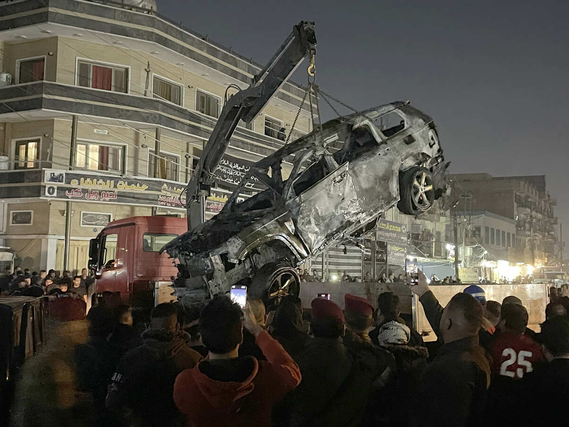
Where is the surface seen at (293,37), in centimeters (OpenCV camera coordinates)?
(16, -297, 837)

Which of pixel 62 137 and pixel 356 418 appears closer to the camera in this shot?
pixel 356 418

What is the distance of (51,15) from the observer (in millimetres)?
21183

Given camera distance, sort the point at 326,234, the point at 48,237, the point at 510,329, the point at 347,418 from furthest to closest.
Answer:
the point at 48,237 > the point at 326,234 > the point at 510,329 > the point at 347,418

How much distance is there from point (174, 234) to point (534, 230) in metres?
72.4

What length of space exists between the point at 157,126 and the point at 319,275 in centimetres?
1088

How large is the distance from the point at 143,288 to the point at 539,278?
53878 millimetres

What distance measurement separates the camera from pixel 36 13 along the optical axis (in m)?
21.5

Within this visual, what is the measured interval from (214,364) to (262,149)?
88.5 feet

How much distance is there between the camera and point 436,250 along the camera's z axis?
42.3 metres

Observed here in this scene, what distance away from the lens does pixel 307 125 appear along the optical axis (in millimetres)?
35077

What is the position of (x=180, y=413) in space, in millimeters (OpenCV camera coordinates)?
(-594, 1148, 2847)

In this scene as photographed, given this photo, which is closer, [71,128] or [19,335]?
[19,335]

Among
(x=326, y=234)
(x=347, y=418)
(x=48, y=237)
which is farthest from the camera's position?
(x=48, y=237)

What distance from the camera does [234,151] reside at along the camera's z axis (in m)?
28.1

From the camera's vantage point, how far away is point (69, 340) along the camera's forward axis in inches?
145

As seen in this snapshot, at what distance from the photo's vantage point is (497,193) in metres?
63.6

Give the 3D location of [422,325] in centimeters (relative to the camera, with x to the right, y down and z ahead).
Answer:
(190, 154, 676)

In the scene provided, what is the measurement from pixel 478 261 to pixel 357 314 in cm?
4273

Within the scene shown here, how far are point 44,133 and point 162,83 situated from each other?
20.3 ft

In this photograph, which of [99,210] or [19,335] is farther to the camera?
[99,210]

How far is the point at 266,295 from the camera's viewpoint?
24.9 ft

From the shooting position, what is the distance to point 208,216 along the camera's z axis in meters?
27.4
